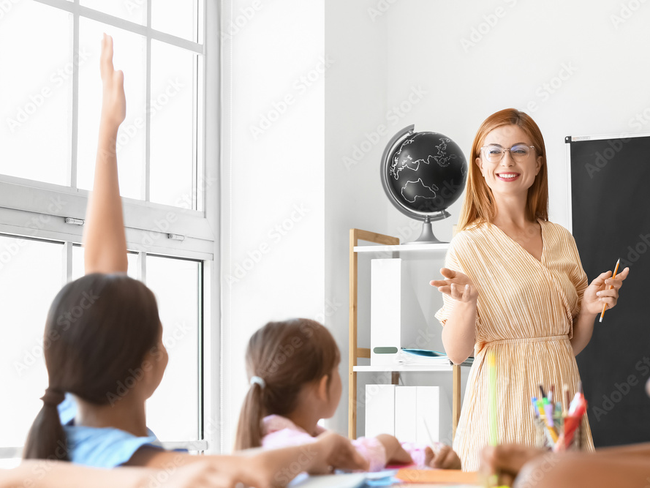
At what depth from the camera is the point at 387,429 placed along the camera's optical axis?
9.49ft

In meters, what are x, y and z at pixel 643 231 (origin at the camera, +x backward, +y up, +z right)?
(-2.89, 0.05, 1.19)

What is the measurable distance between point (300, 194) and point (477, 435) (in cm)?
143

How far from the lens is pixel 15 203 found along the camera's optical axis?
2241mm

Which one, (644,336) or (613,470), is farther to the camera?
(644,336)

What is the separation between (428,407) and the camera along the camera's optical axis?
2.85m

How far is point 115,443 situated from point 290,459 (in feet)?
0.66

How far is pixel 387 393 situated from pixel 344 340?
27 centimetres

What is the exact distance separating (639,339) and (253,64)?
1.80 m

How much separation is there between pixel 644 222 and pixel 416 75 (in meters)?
1.13

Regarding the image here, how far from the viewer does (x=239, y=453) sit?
31.3 inches

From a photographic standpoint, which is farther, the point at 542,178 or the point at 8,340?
the point at 8,340

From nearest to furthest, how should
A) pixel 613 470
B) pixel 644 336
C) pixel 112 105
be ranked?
1. pixel 613 470
2. pixel 112 105
3. pixel 644 336

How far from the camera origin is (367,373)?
3.14m

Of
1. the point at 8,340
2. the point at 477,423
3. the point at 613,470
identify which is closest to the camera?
the point at 613,470

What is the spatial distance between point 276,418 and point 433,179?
5.90ft

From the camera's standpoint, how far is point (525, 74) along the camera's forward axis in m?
3.19

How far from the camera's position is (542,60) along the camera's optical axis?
10.4ft

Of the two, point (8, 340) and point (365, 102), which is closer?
point (8, 340)

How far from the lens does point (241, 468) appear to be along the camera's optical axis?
0.72 metres

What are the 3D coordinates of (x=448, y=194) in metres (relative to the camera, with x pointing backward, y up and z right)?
(-2.84, 0.18, 0.45)

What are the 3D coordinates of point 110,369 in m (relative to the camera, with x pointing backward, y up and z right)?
(-0.88, -0.14, -0.24)

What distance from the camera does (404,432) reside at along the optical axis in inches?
113
